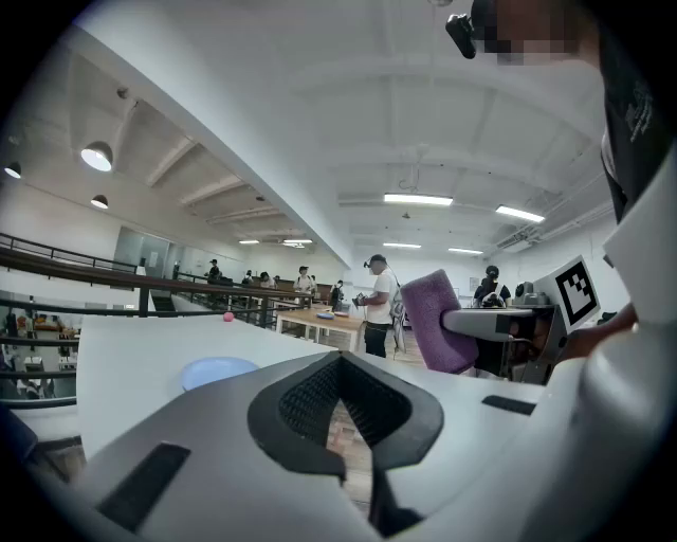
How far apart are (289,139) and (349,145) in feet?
3.757

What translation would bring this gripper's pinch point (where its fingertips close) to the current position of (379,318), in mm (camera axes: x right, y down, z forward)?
(519, 504, 1862)

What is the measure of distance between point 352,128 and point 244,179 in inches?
75.10

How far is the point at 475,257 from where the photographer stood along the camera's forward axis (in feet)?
17.789

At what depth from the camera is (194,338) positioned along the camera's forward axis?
0.611 meters

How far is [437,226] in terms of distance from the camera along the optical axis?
14.347 ft

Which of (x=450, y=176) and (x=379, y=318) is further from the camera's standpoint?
(x=450, y=176)

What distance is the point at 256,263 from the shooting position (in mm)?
6276

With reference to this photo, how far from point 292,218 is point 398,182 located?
246.2cm

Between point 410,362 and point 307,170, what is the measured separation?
3.856 metres

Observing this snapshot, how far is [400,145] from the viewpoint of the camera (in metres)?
2.209

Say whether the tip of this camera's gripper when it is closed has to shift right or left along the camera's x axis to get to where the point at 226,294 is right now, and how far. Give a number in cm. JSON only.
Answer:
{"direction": "left", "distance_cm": 102.1}

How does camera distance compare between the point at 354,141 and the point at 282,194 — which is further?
the point at 354,141

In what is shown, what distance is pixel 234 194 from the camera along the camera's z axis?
3980 millimetres

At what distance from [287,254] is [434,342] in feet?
21.735

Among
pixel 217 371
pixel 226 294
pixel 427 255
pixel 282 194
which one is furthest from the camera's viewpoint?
pixel 427 255

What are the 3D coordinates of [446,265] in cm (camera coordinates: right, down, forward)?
(429.2, -37.2, 560.0)

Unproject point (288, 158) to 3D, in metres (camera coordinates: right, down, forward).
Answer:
(-0.679, -1.595, 1.859)

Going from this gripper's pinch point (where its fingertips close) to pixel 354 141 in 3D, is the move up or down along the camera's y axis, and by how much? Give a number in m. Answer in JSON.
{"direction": "up", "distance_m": 2.347}

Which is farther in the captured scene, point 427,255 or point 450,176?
point 427,255

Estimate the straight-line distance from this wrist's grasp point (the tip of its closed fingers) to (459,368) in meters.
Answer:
0.139

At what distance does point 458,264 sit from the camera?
5516 millimetres

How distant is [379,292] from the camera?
1.939 m

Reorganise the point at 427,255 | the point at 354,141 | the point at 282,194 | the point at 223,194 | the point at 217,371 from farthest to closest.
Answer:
the point at 427,255 > the point at 223,194 > the point at 354,141 > the point at 282,194 > the point at 217,371

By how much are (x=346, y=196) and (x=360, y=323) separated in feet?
10.622

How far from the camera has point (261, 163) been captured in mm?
1430

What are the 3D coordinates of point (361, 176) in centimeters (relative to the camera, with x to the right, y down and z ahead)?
(50.2, -212.4, 311.9)
